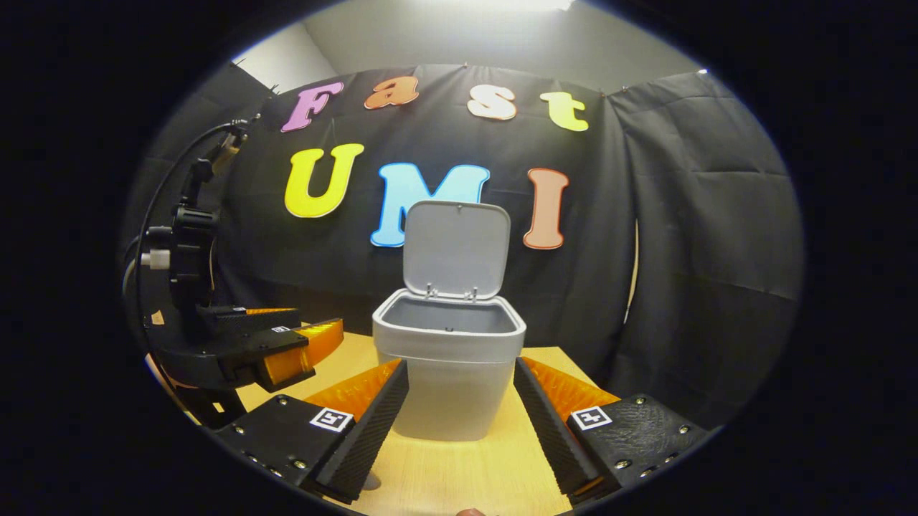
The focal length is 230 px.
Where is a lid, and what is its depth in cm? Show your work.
Position in the image: (457, 231)
Endpoints: (404, 246), (507, 253)
Span in the image = √((507 - 404)² + (253 - 246)²) = 103 px
Physical span ≈ 19.5 cm
Distance = focal length × physical span / span in the image = 230 × 19.5 / 103 = 43.5 cm
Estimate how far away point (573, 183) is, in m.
0.699
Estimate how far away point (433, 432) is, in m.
0.263
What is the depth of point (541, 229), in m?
0.716
